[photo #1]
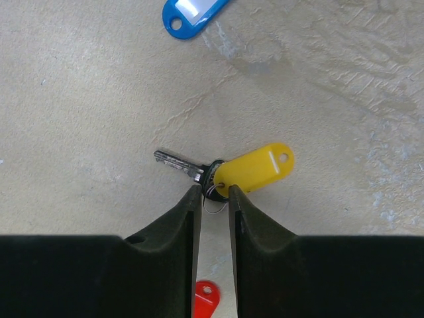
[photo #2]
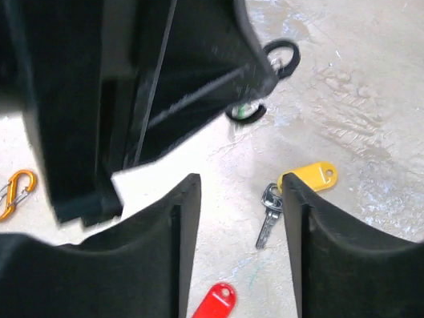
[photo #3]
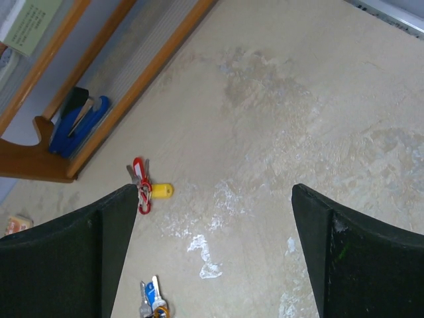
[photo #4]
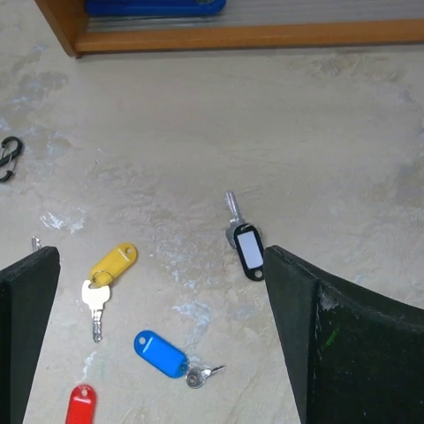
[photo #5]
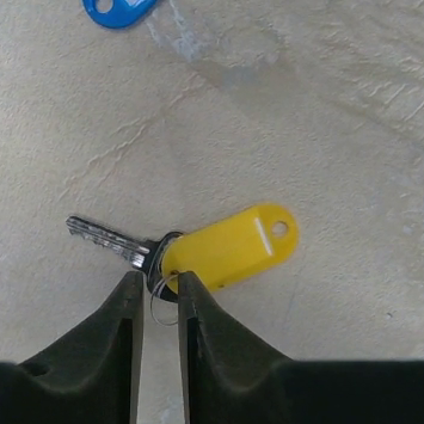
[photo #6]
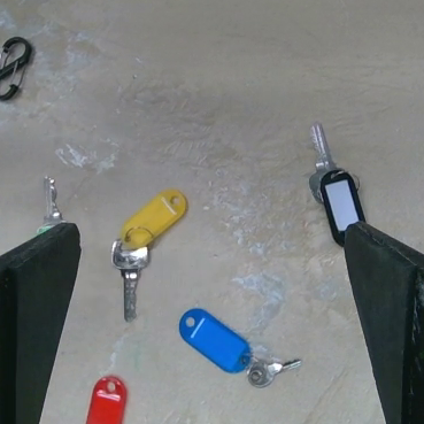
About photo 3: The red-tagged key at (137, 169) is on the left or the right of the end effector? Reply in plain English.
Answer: For the red-tagged key at (137, 169), it's left.
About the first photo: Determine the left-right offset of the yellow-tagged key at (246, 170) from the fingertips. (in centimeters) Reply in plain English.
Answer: 1.9 centimetres right or so.
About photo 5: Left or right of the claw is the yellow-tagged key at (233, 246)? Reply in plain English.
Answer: Confirmed: right.
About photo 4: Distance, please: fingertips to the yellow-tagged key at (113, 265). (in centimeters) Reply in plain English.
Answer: 16.6 centimetres in a straight line.
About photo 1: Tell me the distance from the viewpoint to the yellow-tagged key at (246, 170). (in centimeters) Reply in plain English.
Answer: 15.1 centimetres or so.
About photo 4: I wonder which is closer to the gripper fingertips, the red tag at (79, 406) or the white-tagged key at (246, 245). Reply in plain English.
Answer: the white-tagged key
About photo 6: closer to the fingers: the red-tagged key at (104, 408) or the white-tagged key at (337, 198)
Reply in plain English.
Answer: That would be the white-tagged key.
